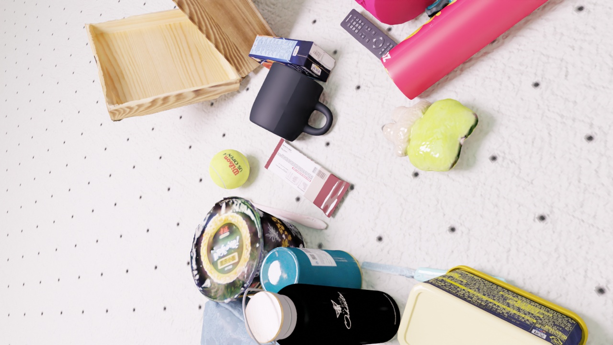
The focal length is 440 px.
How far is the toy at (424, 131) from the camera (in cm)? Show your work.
Edge pixels: (383, 127), (476, 127)
True size: about 11.3 cm
Size in pixels = 476 - 383 = 93 px
Depth = focal length * true size / size in pixels = 440 * 11.3 / 93 = 53.5 cm
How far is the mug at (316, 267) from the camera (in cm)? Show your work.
Edge pixels: (259, 272), (360, 268)
True size: about 12.3 cm
Size in pixels = sqrt((360 - 259)^2 + (272 - 268)^2) = 101 px
Depth = focal length * true size / size in pixels = 440 * 12.3 / 101 = 53.6 cm
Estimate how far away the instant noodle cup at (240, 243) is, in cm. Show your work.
Edge pixels: (201, 293), (291, 223)
True size: about 15.8 cm
Size in pixels = sqrt((291 - 201)^2 + (293 - 223)^2) = 114 px
Depth = focal length * true size / size in pixels = 440 * 15.8 / 114 = 61.0 cm
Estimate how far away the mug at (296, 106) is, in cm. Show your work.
Edge pixels: (259, 89), (332, 124)
True size: about 12.0 cm
Size in pixels = sqrt((332 - 259)^2 + (124 - 89)^2) = 81 px
Depth = focal length * true size / size in pixels = 440 * 12.0 / 81 = 65.2 cm
